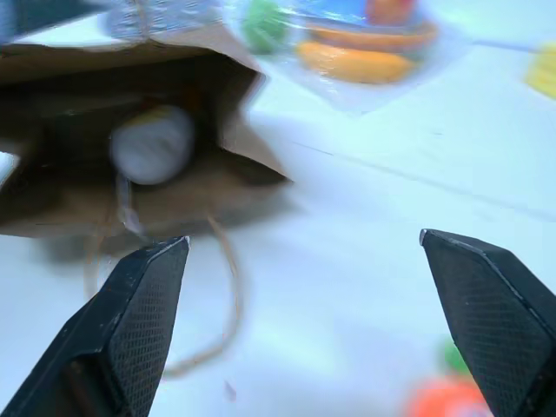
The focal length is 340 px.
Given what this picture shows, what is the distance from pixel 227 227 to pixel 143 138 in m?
0.090

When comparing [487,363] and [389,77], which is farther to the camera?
[389,77]

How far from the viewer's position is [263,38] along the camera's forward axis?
481mm

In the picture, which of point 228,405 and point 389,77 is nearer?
point 228,405

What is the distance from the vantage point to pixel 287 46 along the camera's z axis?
48.0 centimetres

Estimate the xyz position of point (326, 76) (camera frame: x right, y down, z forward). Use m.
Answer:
(0.069, -0.172, 0.446)

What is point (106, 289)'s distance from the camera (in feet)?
0.222

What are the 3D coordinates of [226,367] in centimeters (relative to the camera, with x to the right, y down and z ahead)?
(-2.5, 8.6, 18.3)

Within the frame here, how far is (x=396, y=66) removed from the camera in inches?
17.31

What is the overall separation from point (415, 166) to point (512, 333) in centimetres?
27.4

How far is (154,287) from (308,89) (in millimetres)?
396

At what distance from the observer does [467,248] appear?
0.079 metres

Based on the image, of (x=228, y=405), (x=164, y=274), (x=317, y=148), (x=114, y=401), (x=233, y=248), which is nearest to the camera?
(x=114, y=401)

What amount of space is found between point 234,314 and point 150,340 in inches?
5.49

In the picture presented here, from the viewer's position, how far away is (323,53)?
44.7 cm

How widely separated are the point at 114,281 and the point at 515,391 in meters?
0.081

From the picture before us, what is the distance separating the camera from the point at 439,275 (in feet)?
0.308

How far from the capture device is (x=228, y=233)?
24.8 cm

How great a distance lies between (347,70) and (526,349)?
1.402ft

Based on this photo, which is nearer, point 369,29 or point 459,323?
point 459,323

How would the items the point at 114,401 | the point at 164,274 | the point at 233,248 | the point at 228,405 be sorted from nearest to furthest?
1. the point at 114,401
2. the point at 164,274
3. the point at 228,405
4. the point at 233,248

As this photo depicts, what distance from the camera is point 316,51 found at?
452 mm

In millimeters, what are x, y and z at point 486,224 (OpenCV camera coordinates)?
(164, 13, 260)
